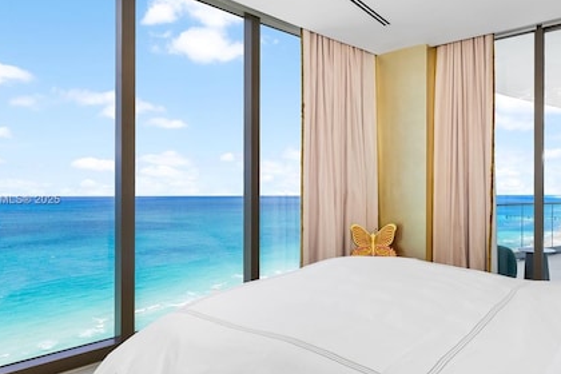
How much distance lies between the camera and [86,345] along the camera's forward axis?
2.67 m

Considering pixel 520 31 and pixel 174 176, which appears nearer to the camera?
pixel 520 31

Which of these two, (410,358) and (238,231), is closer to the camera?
(410,358)

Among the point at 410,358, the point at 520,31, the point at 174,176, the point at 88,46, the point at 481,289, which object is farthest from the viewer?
the point at 174,176

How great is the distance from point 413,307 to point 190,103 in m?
5.15

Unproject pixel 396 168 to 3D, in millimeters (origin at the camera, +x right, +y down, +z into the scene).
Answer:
(1249, -189, 4088)

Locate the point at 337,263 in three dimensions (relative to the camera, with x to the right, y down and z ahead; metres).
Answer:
(0.33, 0.44, 2.17)

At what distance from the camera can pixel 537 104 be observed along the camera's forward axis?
3.36m

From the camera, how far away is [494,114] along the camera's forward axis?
352 cm

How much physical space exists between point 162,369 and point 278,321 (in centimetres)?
40

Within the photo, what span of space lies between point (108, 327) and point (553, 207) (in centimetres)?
408

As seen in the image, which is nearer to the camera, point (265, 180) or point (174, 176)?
point (265, 180)

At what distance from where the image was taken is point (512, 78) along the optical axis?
3.61m

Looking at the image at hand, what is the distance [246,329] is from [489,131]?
3196 millimetres

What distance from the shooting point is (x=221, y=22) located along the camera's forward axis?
5681mm

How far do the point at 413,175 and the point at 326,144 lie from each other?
976mm

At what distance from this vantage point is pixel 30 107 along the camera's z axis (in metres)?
3.96

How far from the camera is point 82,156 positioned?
4.49 meters

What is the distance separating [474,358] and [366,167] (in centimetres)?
313

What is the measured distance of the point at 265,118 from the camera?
12.9 feet

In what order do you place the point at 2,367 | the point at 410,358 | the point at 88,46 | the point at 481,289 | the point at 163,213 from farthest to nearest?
the point at 163,213, the point at 88,46, the point at 2,367, the point at 481,289, the point at 410,358

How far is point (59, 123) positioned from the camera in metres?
4.35

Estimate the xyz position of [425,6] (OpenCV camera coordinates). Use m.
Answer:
(1.14, -1.41, 3.01)
